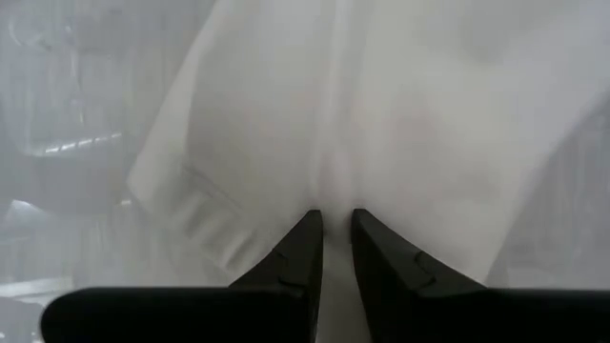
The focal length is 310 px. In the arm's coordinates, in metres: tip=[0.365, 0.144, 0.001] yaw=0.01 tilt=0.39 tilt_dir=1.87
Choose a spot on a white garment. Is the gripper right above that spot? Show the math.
White garment: at (333, 187)
Going straight down, the gripper lands at: (337, 225)
Gap right in the picture: about -0.002 m
Gap up in the picture: about 0.013 m
Picture right, in the arm's axes = (cos(yaw), sin(yaw)) = (cos(0.01), sin(0.01)) = (1.000, 0.010)
Picture up, in the arm's axes = (-sin(yaw), cos(yaw)) = (-0.010, 1.000)
Move = gap right * picture right + gap up * picture up = -0.002 * (1.000, 0.010) + 0.013 * (-0.010, 1.000) = (-0.002, 0.013) m
Goal = tip + move = (0.365, 0.144) + (-0.002, 0.013) = (0.363, 0.157) m
Distance to move = sqrt((-0.002)^2 + 0.013^2) = 0.013 m
Lined up (within 0.02 m)? 0.013 < 0.02, so yes
